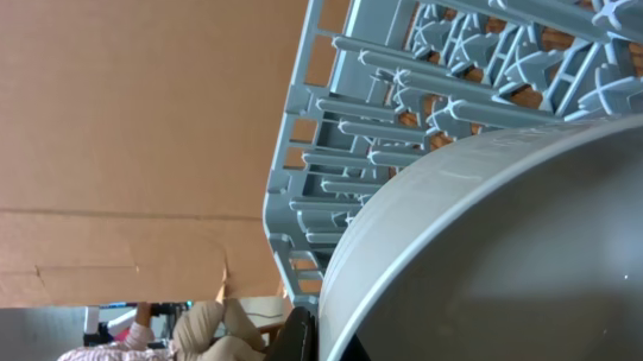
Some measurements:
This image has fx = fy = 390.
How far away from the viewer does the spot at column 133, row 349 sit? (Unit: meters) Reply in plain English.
Seen from the camera, the spot at column 133, row 349 lies at a depth of 1.738m.

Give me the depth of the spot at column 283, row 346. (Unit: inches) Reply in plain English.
The distance from the camera to the spot at column 283, row 346 is 2.8in.

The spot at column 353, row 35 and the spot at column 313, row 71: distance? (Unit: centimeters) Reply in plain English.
Going straight from the spot at column 353, row 35 to the spot at column 313, row 71 covers 6.0cm.

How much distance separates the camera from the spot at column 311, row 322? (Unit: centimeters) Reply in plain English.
The spot at column 311, row 322 appears at a camera distance of 8.7cm.

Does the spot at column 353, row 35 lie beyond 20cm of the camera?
Yes

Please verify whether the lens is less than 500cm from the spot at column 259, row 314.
Yes

